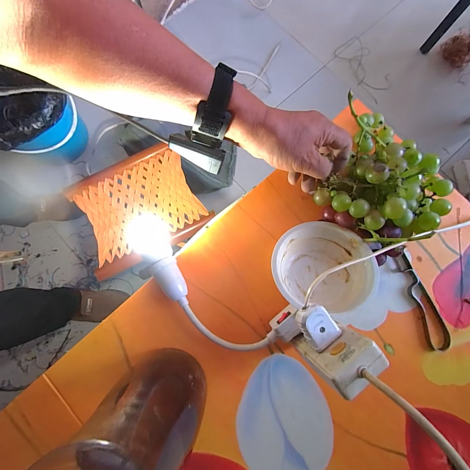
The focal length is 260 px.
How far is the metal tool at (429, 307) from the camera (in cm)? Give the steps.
Edge pixels: (404, 252), (443, 352)
True span parallel to the image plane ≈ 14.6 cm
Apparent span = √((443 - 404)² + (352 - 252)²) = 107 px
Distance = focal length · true span / apparent span = 260 · 14.6 / 107 = 35.5 cm
